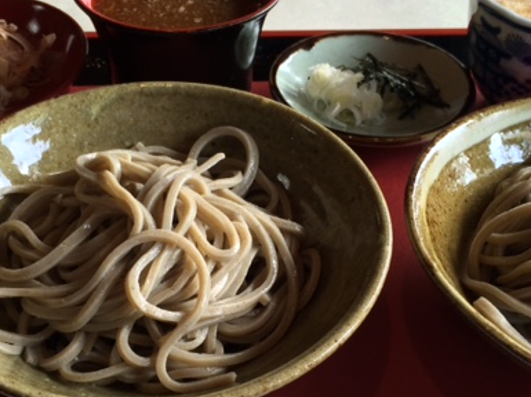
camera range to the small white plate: 43.5 centimetres.
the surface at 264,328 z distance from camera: 32.1 centimetres.
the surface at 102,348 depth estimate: 31.6 centimetres.
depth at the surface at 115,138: 36.3 centimetres.
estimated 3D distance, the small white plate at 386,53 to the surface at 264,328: 17.2 centimetres.
